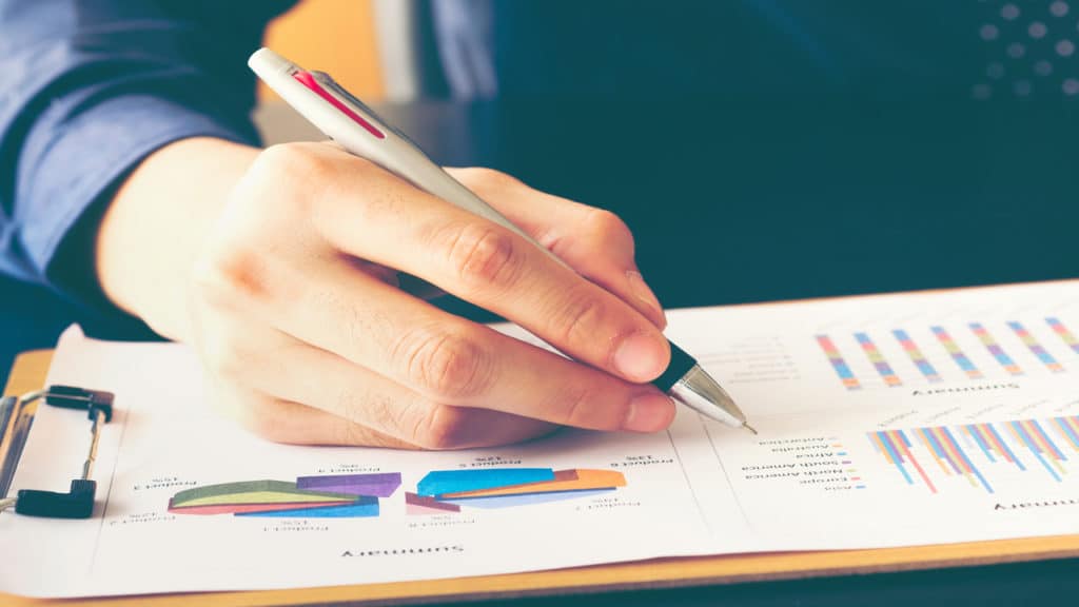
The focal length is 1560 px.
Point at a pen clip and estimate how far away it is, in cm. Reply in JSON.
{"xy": [338, 99], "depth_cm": 34.3}
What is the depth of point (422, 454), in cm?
35.5
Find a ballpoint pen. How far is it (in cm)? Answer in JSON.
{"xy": [446, 187], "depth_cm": 34.5}
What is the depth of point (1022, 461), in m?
0.342
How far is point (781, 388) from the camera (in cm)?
37.8
